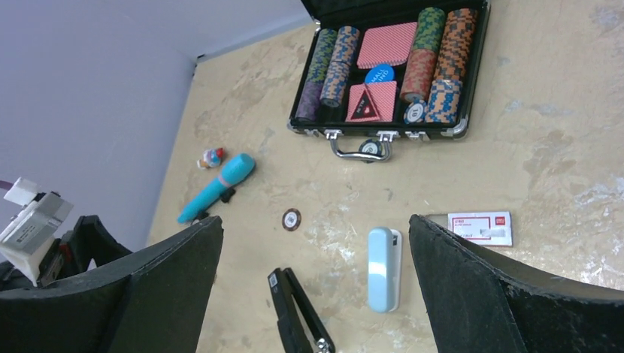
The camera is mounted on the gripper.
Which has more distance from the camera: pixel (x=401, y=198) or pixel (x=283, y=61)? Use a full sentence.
As for pixel (x=283, y=61) and pixel (x=401, y=198), the farther away is pixel (x=283, y=61).
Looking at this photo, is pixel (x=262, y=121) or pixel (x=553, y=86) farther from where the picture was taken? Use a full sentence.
Of pixel (x=262, y=121) and pixel (x=553, y=86), the one farther from the camera is pixel (x=262, y=121).
